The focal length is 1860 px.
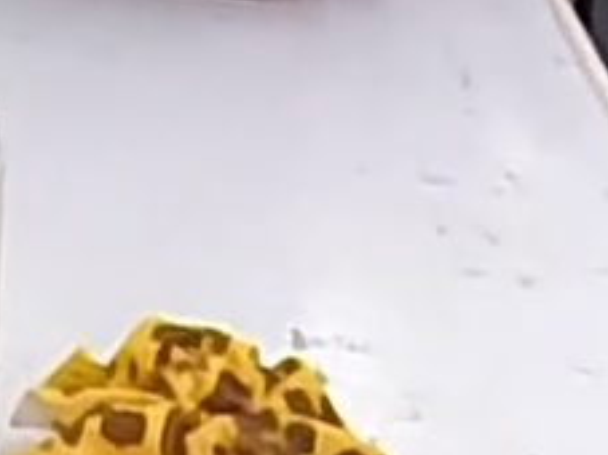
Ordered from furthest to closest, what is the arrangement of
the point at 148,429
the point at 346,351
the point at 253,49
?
1. the point at 253,49
2. the point at 346,351
3. the point at 148,429

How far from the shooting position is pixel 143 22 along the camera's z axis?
40.84 inches

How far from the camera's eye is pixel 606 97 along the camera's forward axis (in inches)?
38.57

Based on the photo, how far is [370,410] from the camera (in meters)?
0.640

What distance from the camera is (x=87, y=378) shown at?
1.854 feet

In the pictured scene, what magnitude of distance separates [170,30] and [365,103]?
157 mm

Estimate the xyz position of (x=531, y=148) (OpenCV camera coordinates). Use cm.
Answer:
(10.7, -3.8, 89.2)

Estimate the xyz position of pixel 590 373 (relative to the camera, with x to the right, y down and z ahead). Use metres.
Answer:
(0.102, 0.052, 0.678)

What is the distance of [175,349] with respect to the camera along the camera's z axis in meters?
0.558

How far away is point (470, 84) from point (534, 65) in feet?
0.173

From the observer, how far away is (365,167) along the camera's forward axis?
858 millimetres

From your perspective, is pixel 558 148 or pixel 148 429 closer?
pixel 148 429

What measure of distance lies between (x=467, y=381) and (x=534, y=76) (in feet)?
1.197

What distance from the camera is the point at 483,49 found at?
3.315 ft

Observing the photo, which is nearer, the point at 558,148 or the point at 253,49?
the point at 558,148

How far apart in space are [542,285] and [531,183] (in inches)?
4.60

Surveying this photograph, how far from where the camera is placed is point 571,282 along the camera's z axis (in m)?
0.747

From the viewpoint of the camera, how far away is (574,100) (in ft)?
3.176

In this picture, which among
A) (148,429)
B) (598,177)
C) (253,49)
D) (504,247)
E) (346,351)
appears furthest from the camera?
(253,49)

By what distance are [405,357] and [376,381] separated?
0.068ft

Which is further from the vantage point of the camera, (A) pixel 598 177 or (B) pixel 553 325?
(A) pixel 598 177

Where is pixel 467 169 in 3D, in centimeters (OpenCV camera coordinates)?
(7.4, -2.7, 86.0)

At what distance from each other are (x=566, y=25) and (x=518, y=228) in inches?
12.72
